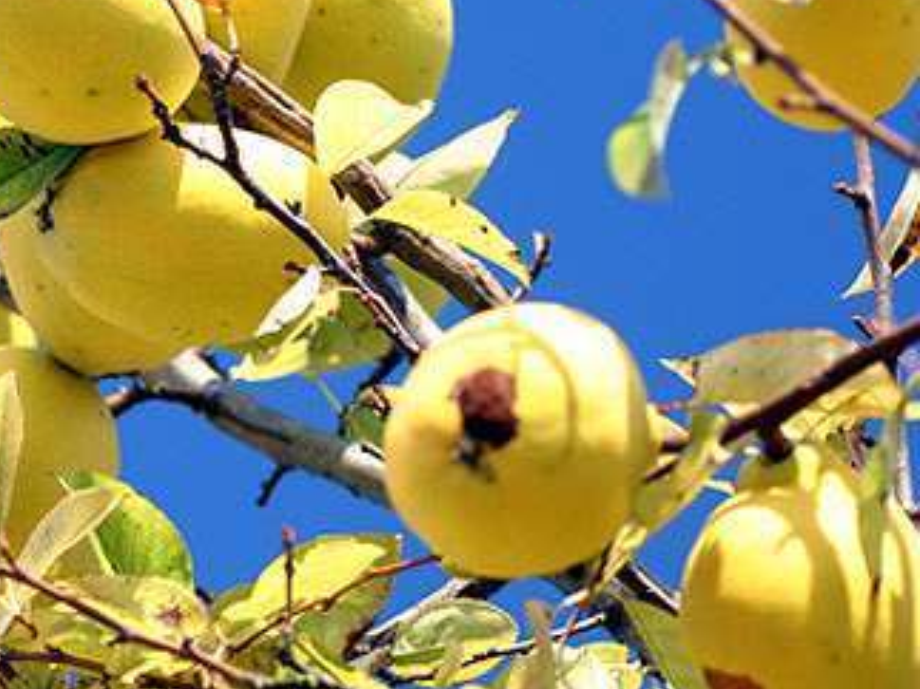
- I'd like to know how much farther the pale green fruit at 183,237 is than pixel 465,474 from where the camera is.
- 184 mm
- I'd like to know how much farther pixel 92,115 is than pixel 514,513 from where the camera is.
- 167 mm
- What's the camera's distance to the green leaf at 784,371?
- 1027 mm
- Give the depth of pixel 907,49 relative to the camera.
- 1114 mm
